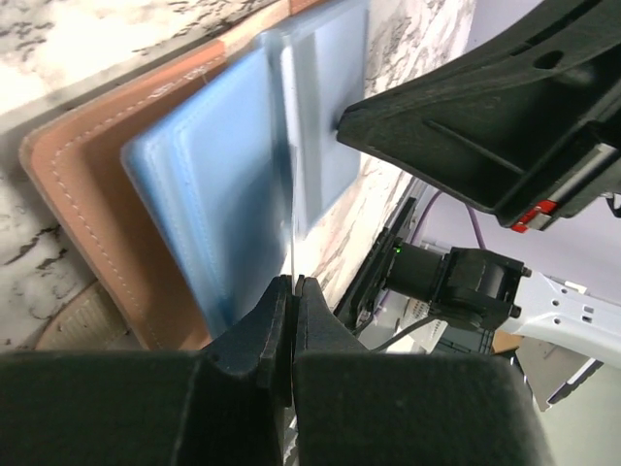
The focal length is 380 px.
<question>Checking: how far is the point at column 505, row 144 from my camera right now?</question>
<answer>The depth is 15.9 cm.</answer>
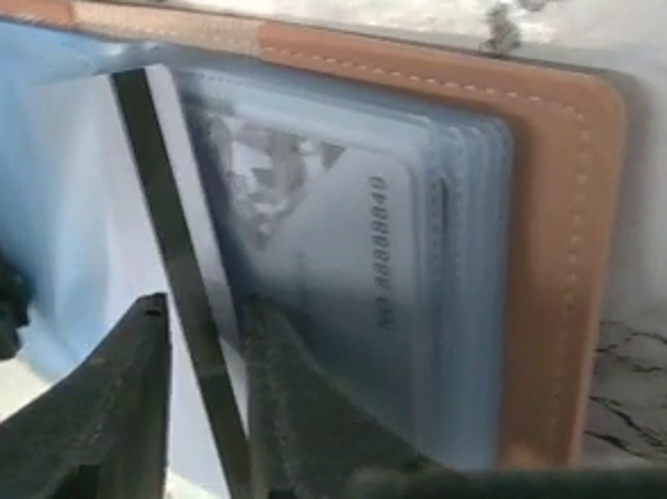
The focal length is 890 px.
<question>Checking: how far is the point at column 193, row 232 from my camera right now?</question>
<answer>The depth is 14.8 cm.</answer>
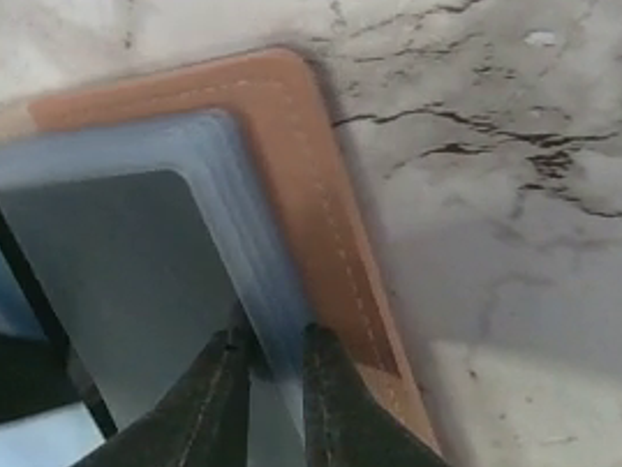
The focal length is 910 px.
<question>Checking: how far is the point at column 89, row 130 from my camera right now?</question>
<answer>The depth is 15.9 cm.</answer>
